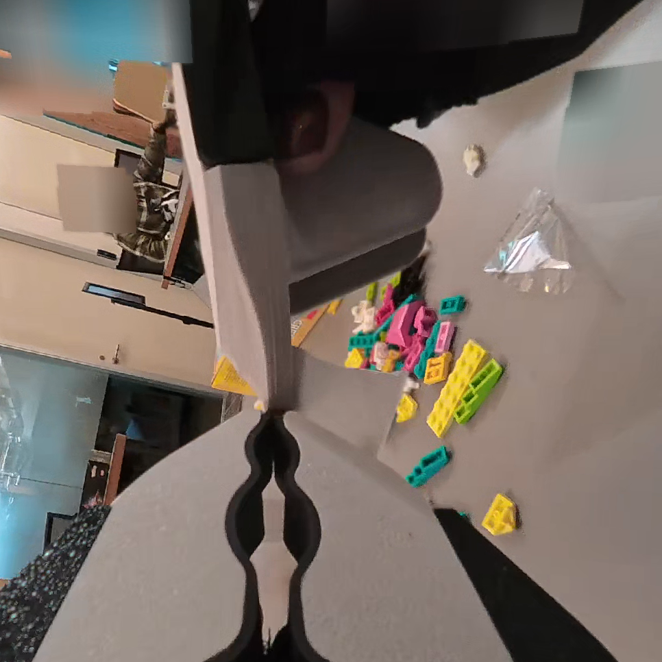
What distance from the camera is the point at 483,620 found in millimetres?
71

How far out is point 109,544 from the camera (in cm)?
7.8

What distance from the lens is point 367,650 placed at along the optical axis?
64 millimetres

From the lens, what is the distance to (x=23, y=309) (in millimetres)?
4085

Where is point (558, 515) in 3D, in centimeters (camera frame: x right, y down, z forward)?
(8.3, 7.1, 20.3)

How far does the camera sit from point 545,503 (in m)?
0.211

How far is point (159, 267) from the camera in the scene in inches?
135.78

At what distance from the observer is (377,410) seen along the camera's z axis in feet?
0.480

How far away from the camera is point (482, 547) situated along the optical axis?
0.085 meters

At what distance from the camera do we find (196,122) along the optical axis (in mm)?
121
